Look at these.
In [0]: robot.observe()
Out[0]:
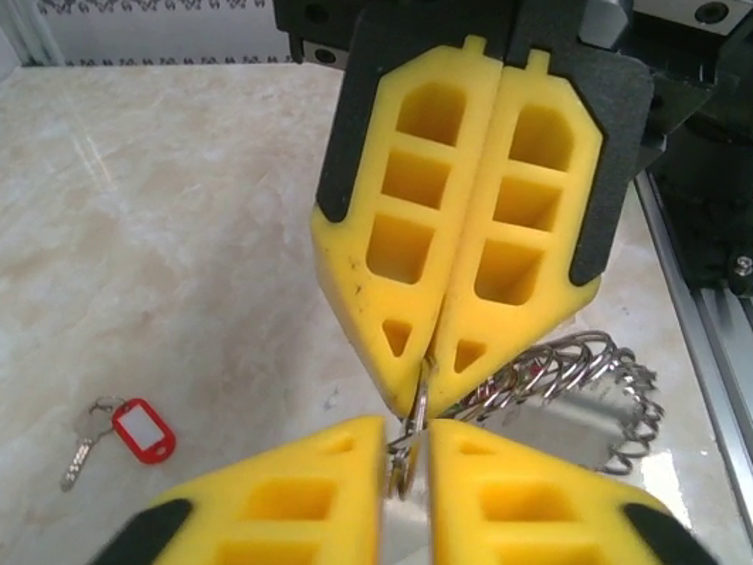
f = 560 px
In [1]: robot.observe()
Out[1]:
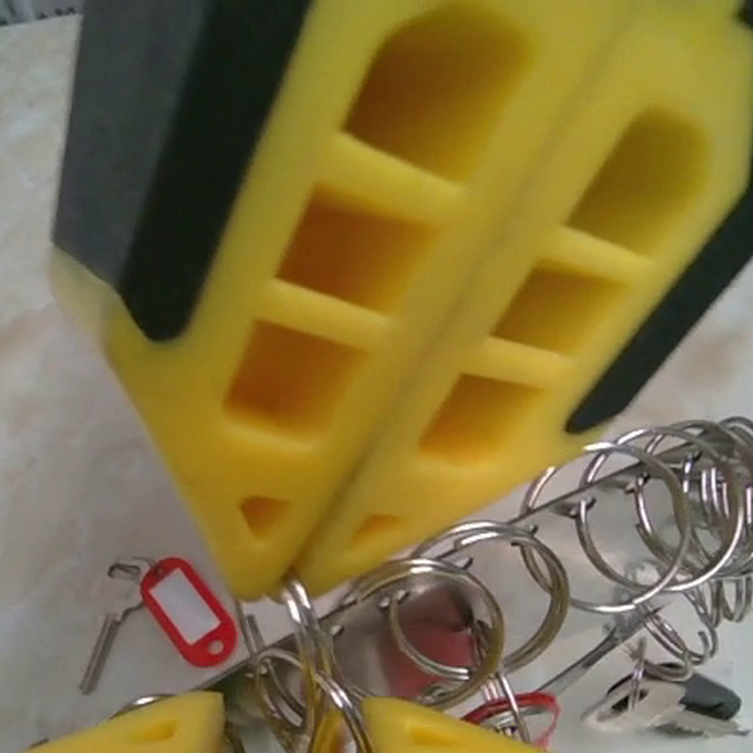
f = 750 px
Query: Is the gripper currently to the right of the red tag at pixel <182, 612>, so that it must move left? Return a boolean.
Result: true
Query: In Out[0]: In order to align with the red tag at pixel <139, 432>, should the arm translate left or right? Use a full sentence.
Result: To center on the red tag at pixel <139, 432>, the arm must translate left.
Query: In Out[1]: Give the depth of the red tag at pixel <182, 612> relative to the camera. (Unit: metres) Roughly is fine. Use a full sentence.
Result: Measured from the camera, the red tag at pixel <182, 612> is 0.27 meters away.
